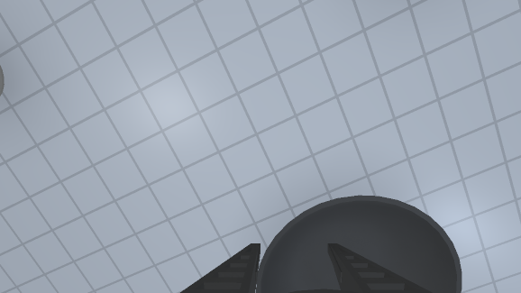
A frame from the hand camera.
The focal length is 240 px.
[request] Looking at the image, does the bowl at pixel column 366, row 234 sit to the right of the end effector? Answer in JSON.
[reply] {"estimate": true}
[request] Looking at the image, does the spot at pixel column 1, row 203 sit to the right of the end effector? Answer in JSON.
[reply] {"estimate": false}
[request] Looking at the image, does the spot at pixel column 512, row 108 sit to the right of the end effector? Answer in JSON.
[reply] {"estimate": true}
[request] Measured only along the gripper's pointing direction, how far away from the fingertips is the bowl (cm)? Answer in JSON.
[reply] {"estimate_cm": 3.5}
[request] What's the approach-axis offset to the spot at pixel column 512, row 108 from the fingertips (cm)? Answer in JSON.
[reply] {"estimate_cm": 3.7}
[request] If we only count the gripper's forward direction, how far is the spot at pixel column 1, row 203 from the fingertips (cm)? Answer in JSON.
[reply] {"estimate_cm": 4.3}
